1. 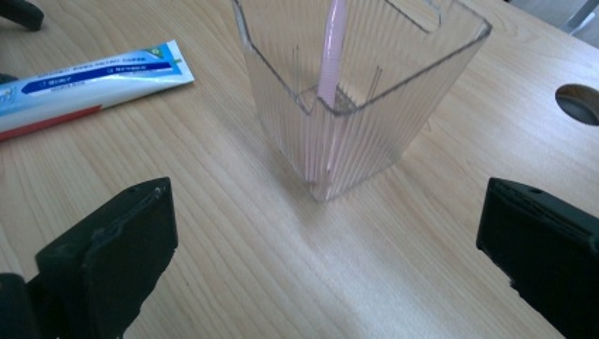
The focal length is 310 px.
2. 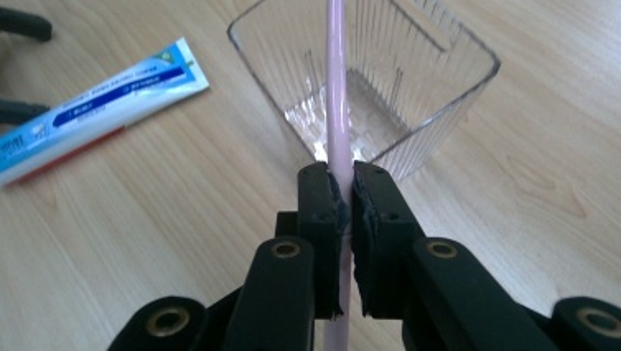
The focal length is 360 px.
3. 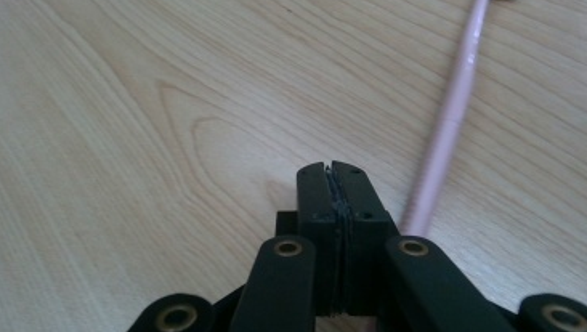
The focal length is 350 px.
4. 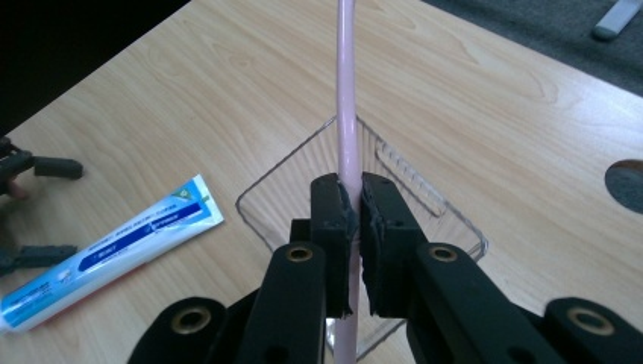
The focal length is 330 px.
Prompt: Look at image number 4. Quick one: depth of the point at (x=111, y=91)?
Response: 41.4 cm

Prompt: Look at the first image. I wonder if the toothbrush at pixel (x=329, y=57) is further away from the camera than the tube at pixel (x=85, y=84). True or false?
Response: False

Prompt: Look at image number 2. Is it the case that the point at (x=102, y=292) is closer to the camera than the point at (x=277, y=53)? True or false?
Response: False

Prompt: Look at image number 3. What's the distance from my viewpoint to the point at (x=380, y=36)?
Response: 14.8 cm

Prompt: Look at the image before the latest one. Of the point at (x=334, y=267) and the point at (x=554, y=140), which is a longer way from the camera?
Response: The point at (x=554, y=140)

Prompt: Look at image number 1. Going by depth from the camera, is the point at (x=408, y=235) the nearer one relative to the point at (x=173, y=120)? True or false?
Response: True

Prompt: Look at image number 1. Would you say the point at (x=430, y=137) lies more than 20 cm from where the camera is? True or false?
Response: True

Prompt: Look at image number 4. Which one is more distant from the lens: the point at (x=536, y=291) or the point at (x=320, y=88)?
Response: The point at (x=320, y=88)

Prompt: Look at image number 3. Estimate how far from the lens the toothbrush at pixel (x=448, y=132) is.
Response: 12.2 cm

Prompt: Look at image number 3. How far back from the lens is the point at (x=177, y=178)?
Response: 13.2 cm

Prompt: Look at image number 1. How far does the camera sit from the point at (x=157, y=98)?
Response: 26.9 cm

